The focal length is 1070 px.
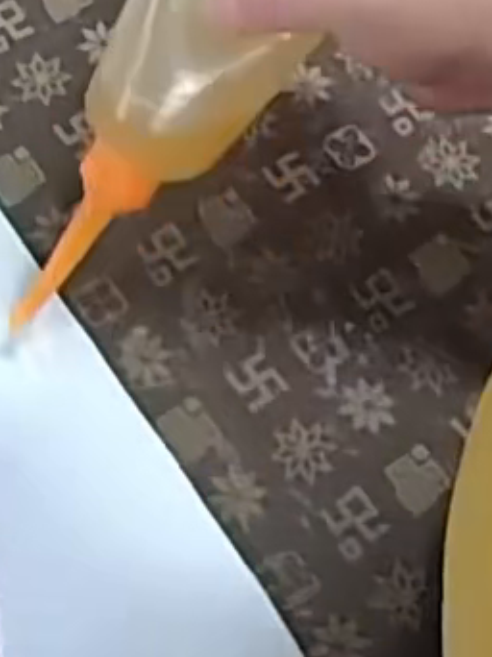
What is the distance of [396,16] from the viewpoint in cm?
36.2

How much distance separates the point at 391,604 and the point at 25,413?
0.527ft

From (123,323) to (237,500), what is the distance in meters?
0.086

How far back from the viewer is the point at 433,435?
17.46 inches

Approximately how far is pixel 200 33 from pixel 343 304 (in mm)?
140

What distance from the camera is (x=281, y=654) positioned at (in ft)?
1.371

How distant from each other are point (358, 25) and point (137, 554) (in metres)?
0.215

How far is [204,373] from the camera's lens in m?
0.447

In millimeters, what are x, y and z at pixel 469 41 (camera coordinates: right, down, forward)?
(77, -99, 364)

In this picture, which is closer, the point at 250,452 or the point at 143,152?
the point at 143,152

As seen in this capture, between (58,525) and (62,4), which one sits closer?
(58,525)

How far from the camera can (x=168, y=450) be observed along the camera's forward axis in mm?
435

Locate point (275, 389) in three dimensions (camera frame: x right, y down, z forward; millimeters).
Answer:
(12, 24, 446)

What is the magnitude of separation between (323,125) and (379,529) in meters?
0.176

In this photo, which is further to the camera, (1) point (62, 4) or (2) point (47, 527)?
(1) point (62, 4)

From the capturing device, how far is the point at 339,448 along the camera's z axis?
17.41 inches

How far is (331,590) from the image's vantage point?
0.425 meters

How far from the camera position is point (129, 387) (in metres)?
0.443

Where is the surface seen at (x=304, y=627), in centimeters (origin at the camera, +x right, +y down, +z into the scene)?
(2.2, 11.2, 42.2)

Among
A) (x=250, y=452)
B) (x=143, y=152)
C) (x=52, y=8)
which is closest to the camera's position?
(x=143, y=152)

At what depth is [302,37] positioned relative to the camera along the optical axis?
1.226 feet

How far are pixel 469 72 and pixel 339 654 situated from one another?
0.222 m

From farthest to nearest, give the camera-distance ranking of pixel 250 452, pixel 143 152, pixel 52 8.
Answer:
pixel 52 8
pixel 250 452
pixel 143 152
